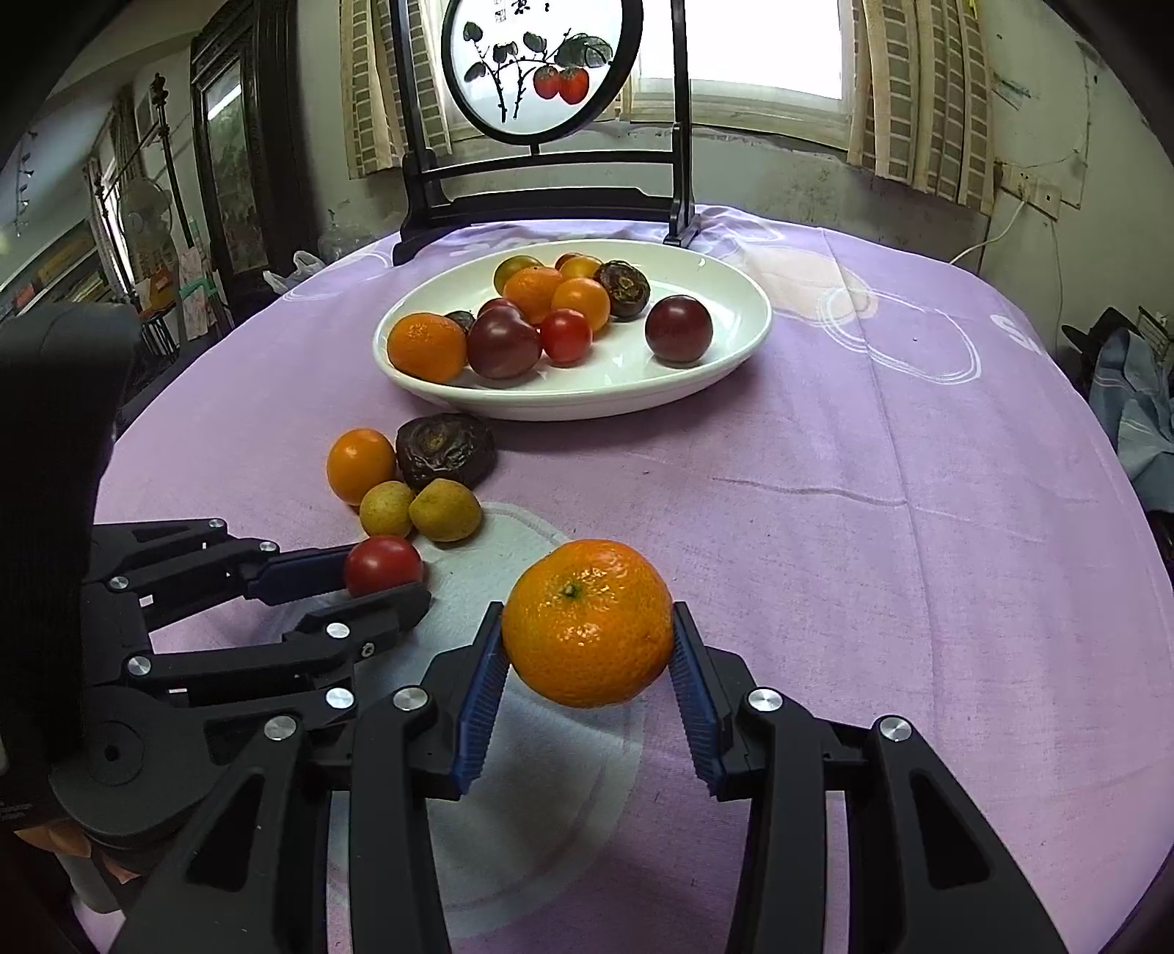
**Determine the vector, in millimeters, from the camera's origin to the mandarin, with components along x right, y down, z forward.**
(0, 27, 95)

